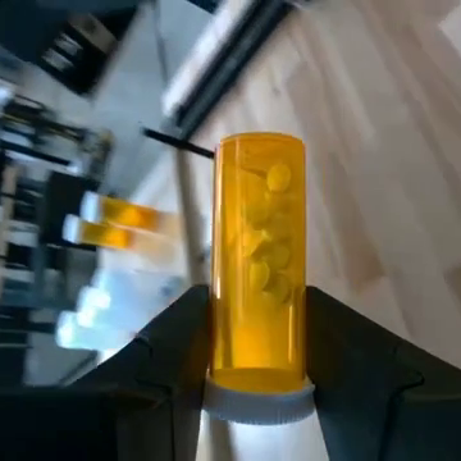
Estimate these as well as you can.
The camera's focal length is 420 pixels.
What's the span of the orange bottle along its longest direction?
I'd guess 6.6cm.
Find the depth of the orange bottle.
Its depth is about 9.3cm.
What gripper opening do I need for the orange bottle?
I'd say 2.1cm.
